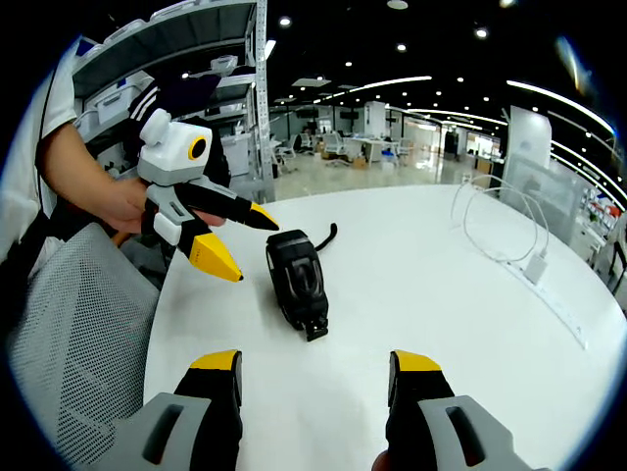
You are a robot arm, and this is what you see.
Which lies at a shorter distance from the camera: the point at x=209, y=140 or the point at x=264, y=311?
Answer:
the point at x=209, y=140
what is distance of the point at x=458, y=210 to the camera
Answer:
49.2 cm
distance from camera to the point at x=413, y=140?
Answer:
453.7 cm
